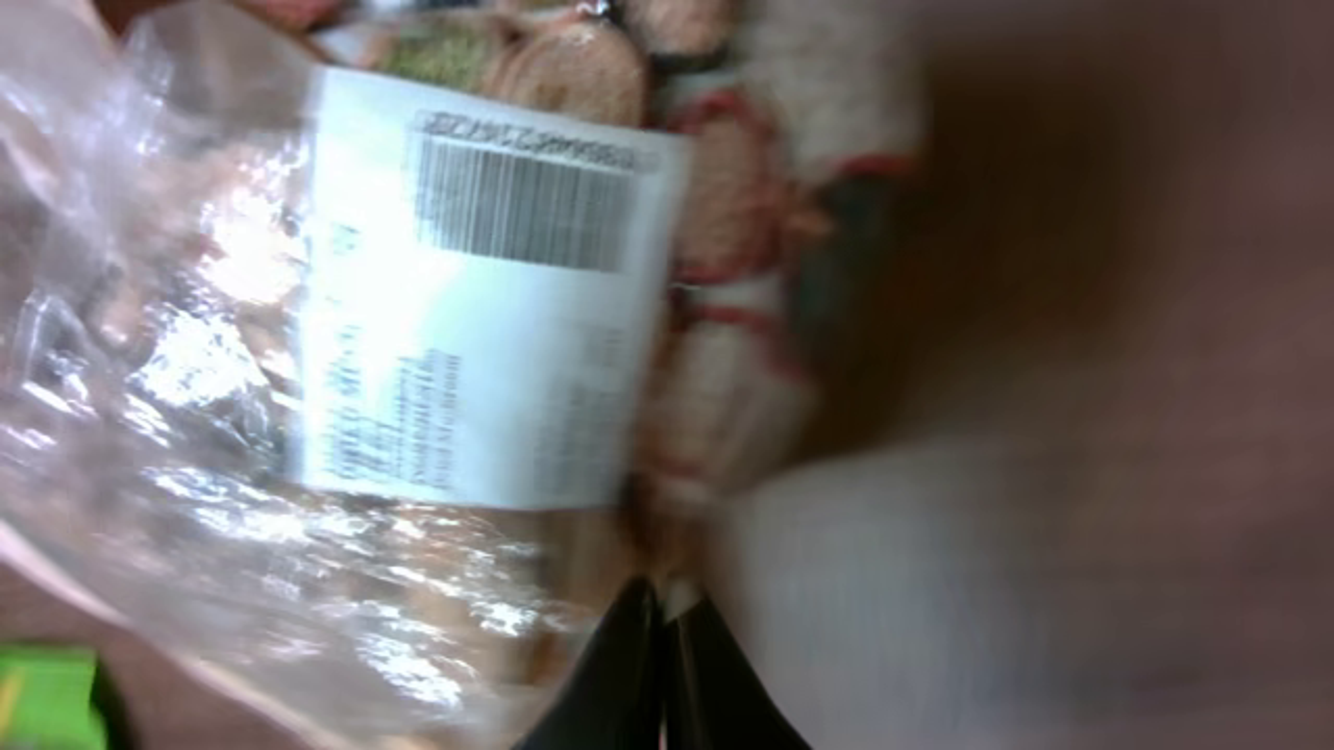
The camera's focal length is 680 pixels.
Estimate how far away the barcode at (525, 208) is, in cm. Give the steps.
Physical size ≈ 2.6 cm
Edge pixels: (416, 188), (625, 228)
Size in pixels = √((625 - 416)² + (228 - 188)²) = 213 px
Depth = focal length · physical size / size in pixels = 680 · 2.6 / 213 = 8.3 cm
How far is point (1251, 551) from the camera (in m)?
0.092
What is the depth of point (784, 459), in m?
0.106
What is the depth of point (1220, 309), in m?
0.083
